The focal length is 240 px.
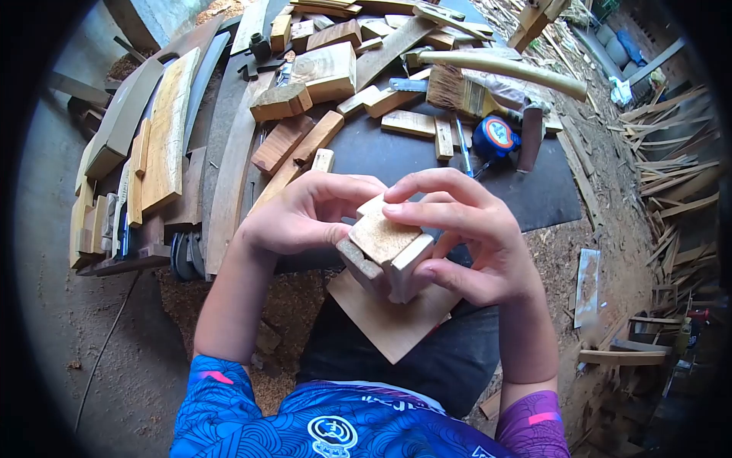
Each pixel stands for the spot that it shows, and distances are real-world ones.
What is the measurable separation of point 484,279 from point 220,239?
316 millimetres

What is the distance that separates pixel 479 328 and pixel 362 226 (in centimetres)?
51.0

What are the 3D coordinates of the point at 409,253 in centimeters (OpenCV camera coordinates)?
(2.7, 1.5, 14.4)

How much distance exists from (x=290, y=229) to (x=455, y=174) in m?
0.138

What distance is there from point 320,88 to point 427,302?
301mm

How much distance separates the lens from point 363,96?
0.298 m

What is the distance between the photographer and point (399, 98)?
0.299 meters

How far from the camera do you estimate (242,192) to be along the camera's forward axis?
0.977 ft

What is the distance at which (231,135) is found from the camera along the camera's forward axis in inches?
11.99

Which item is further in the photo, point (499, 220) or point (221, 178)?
point (221, 178)

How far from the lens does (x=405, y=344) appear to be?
0.206 meters

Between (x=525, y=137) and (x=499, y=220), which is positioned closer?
(x=499, y=220)

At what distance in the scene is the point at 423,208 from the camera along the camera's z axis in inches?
5.65

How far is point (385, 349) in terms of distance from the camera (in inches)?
8.17

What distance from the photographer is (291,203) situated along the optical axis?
0.644 feet

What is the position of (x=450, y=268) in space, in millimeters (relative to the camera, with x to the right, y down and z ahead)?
(59, 27, 155)

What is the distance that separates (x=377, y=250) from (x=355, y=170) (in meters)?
0.182

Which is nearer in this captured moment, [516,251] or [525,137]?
[516,251]

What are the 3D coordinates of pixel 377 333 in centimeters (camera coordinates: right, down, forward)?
(1.0, 10.3, 21.6)

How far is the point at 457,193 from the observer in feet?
0.530

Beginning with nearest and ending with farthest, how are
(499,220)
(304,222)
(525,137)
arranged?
(499,220)
(304,222)
(525,137)

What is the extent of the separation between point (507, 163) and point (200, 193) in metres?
0.482

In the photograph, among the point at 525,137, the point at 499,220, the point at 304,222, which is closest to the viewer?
the point at 499,220
